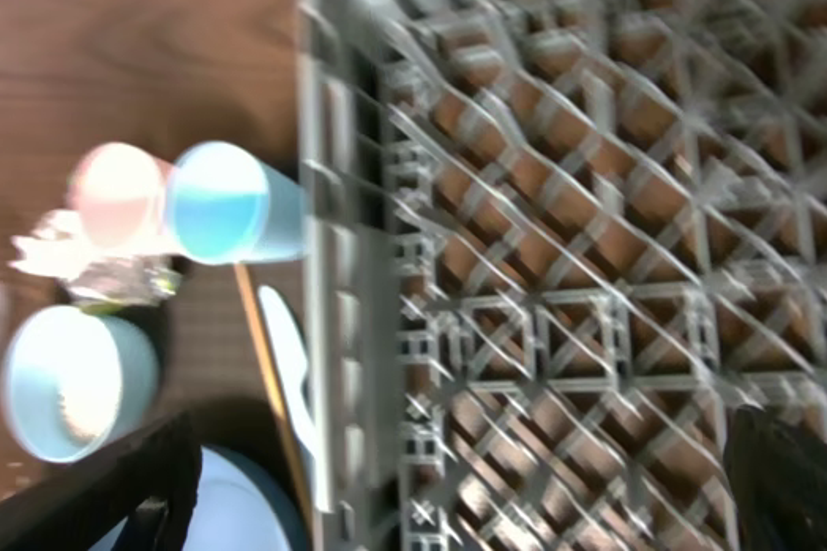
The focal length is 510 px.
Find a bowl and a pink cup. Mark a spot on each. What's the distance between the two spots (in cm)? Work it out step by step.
Bowl: pixel (79, 382), depth: about 43.2 cm
Pink cup: pixel (117, 182), depth: about 35.8 cm
Gap across the image: about 17.9 cm
Depth gap = 43.2 - 35.8 = 7.4 cm
Total distance = sqrt(gap across the image^2 + depth gap^2) = sqrt(17.9^2 + 7.4^2) = 19.4 cm
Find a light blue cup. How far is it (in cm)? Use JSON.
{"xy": [237, 206], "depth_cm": 36.5}
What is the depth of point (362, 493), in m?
0.300
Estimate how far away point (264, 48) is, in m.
0.425
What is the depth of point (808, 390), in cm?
28.4
